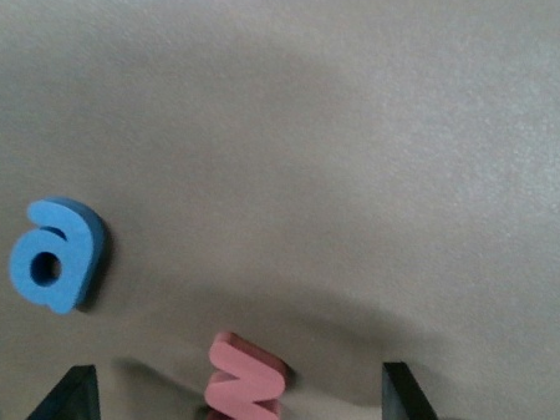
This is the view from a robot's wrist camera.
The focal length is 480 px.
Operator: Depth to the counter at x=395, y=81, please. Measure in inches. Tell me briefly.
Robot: About 5 in from the camera.
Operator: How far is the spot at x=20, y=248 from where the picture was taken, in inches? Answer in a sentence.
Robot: It's about 6 in away.
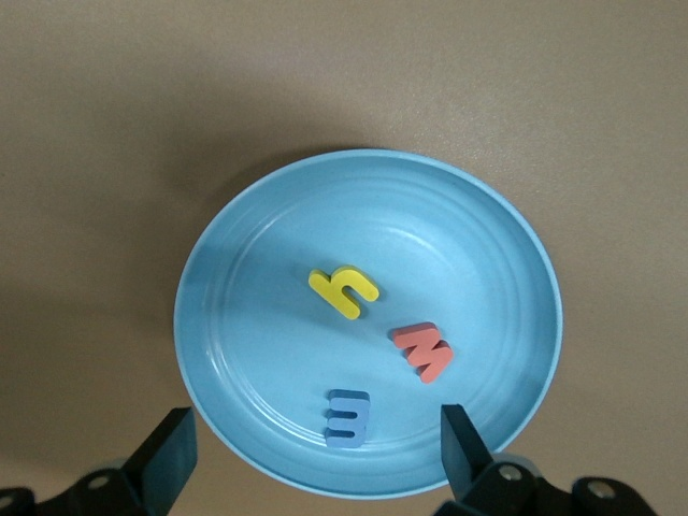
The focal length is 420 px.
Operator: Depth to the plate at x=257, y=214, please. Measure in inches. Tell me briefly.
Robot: About 8 in from the camera.
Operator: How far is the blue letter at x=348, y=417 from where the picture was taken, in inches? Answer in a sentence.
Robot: It's about 10 in away.
